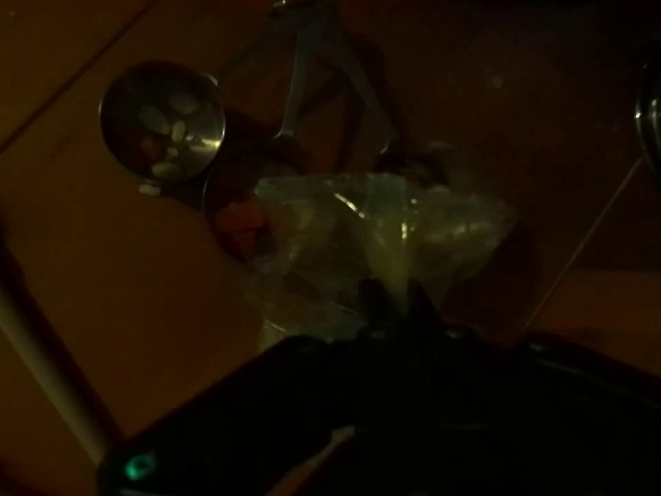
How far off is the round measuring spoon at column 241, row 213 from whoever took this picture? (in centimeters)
It's about 27.3 centimeters away.
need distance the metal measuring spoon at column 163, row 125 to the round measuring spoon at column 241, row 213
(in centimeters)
It's about 6.5 centimeters.
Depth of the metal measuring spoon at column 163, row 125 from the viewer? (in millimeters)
The depth is 273 millimeters.
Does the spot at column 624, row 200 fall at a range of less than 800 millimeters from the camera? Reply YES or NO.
YES.
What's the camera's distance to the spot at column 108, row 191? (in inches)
10.5 inches from the camera.
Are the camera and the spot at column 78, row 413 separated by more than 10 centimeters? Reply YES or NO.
YES.
